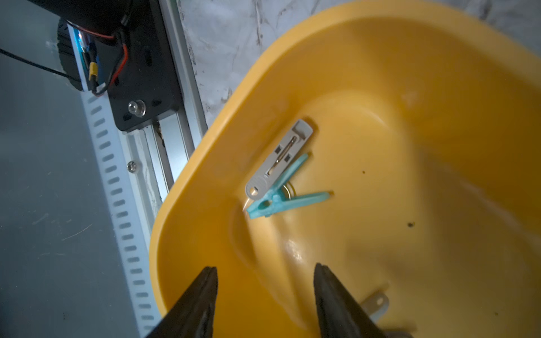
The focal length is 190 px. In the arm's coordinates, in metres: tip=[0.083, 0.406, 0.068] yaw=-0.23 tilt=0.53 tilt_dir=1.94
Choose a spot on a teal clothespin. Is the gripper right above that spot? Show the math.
Teal clothespin: at (275, 203)
Spot straight below the gripper: (287, 241)
Offset right in the image ≈ -0.005 m
Offset up in the image ≈ 0.027 m
Image right, in the arm's axes = (cos(yaw), sin(yaw)) = (cos(-0.23), sin(-0.23)) = (0.974, -0.228)
Image up, in the arm's axes = (-sin(yaw), cos(yaw)) = (0.228, 0.974)
Move = offset right × image right + offset up × image up = -0.005 × (0.974, -0.228) + 0.027 × (0.228, 0.974) = (0.001, 0.027) m
New position = tip + move = (0.083, 0.406) + (0.001, 0.027) = (0.084, 0.433) m
Length of the move = √(0.001² + 0.027²) = 0.027 m
Lined up (within 0.02 m)? 0.027 ≥ 0.02, so no
